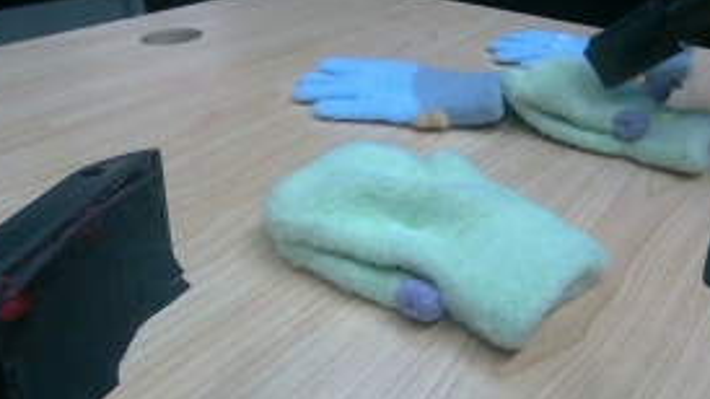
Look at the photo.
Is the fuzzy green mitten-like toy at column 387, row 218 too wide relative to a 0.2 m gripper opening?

No.

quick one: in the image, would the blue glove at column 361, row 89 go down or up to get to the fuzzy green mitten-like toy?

Down.

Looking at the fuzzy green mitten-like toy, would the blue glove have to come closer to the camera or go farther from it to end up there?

Closer.

